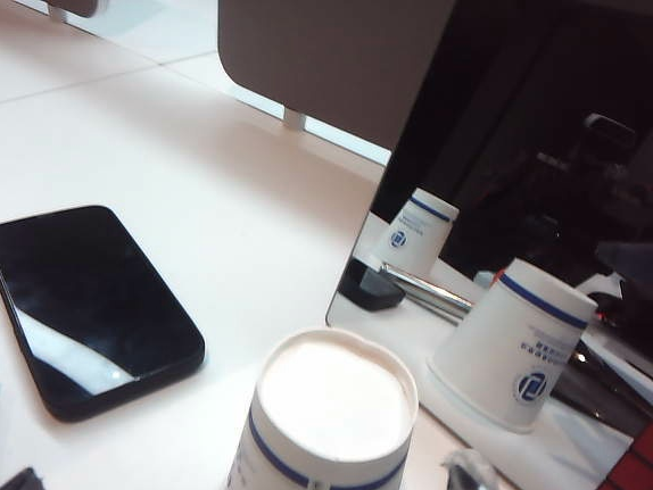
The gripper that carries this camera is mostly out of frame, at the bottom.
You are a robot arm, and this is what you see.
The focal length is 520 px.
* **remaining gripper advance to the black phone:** 17.0 centimetres
